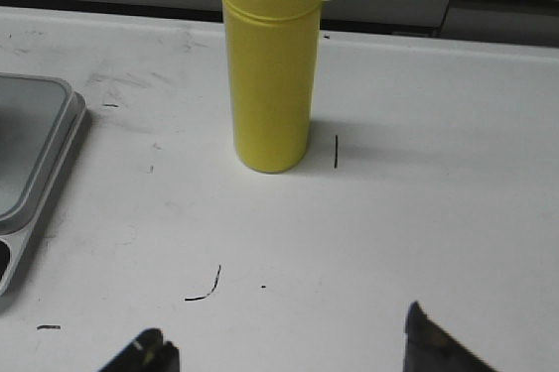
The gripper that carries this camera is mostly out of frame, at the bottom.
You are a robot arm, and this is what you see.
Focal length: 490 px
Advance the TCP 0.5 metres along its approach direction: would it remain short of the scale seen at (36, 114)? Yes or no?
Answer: No.
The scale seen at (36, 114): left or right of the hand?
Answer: Left.
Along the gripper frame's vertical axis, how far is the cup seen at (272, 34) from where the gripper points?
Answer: Up 7.5 centimetres.
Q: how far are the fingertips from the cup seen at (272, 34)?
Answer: 22.3 centimetres.
